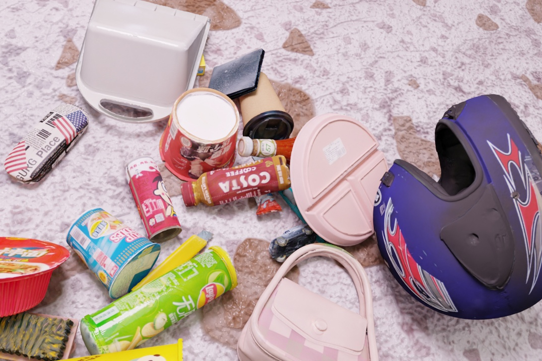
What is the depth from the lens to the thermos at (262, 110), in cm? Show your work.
Opposite edges: (262, 72), (262, 138)
Physical size parallel to the image plane ≈ 12.1 cm
Size in the image = 138 − 72 = 66 px
Focal length ≈ 460 px
Depth = focal length × physical size ÷ size in the image = 460 × 12.1 ÷ 66 = 84.3 cm
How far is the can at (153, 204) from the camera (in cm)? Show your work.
Opposite edges: (136, 158), (167, 240)
Physical size parallel to the image plane ≈ 13.9 cm
Size in the image = √((167 − 136)² + (240 − 158)²) = 88 px
Depth = focal length × physical size ÷ size in the image = 460 × 13.9 ÷ 88 = 72.7 cm
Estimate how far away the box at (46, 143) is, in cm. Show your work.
Opposite edges: (81, 108), (14, 178)
Physical size parallel to the image plane ≈ 15.8 cm
Size in the image = √((81 − 14)² + (178 − 108)²) = 97 px
Depth = focal length × physical size ÷ size in the image = 460 × 15.8 ÷ 97 = 74.9 cm
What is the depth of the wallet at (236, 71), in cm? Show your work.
Opposite edges: (208, 86), (262, 64)
Physical size parallel to the image plane ≈ 10.7 cm
Size in the image = √((262 − 208)² + (86 − 64)²) = 58 px
Depth = focal length × physical size ÷ size in the image = 460 × 10.7 ÷ 58 = 84.9 cm
